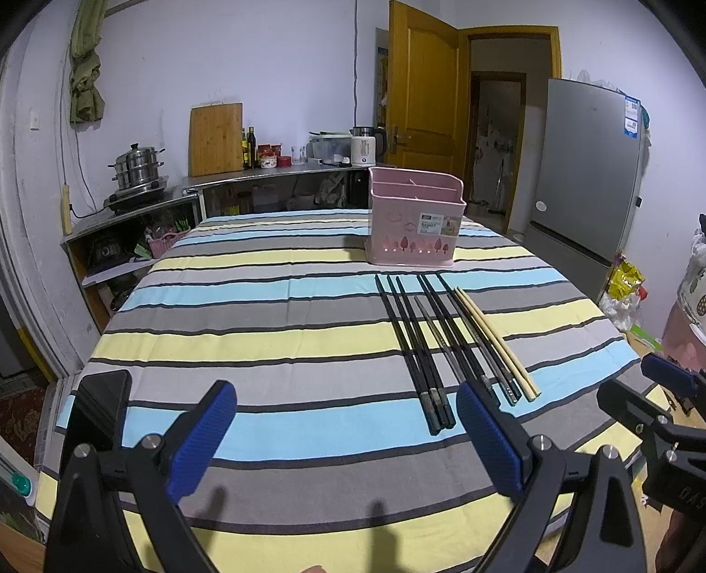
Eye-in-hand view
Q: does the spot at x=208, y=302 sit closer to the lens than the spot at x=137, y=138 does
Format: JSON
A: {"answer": true}
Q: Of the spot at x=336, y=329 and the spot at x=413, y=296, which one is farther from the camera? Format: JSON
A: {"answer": "spot at x=413, y=296"}
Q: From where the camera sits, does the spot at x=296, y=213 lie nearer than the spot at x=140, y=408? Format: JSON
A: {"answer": false}
